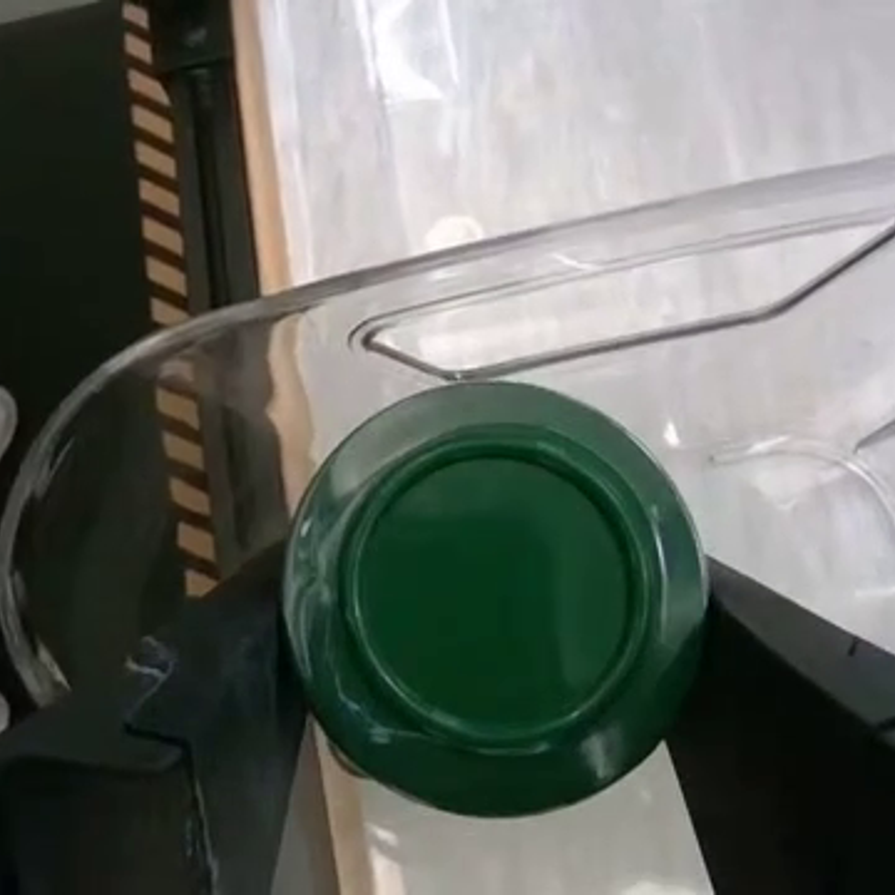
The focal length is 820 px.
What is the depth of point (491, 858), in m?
0.186
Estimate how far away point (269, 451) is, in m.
0.213
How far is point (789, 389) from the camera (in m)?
0.202
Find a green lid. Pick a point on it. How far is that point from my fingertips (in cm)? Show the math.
Where the fingertips would meet: pixel (491, 587), depth: about 10.9 cm
Green lid: pixel (498, 568), depth: about 8.5 cm
Forward = object depth - fingertip depth = 8.5 - 10.9 = -2.4 cm
Right of the fingertips: about -0.2 cm
Down from the fingertips: about -0.6 cm
Distance = sqrt(forward^2 + right^2 + down^2) = sqrt((-2.4)^2 + (-0.2)^2 + (-0.6)^2) = 2.5 cm
